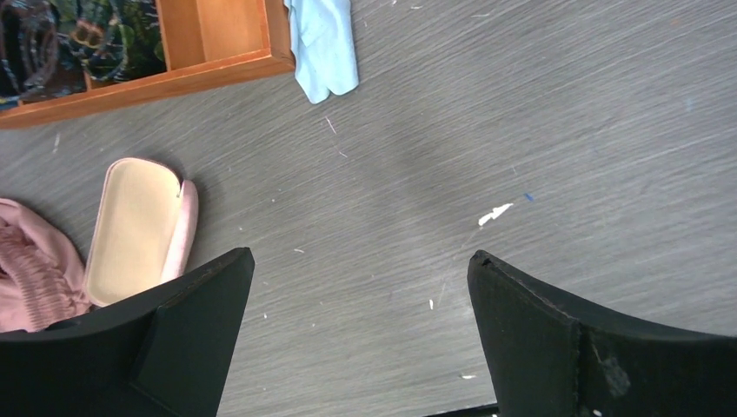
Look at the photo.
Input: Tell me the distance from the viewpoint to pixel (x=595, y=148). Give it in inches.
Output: 10.4 in
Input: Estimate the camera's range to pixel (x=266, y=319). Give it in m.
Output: 0.358 m
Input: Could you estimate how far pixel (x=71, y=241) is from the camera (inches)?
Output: 16.2 in
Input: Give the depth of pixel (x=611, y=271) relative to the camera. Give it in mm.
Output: 272 mm
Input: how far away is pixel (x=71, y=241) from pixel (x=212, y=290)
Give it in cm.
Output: 40.8 cm
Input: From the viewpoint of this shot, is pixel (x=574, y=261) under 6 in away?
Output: no
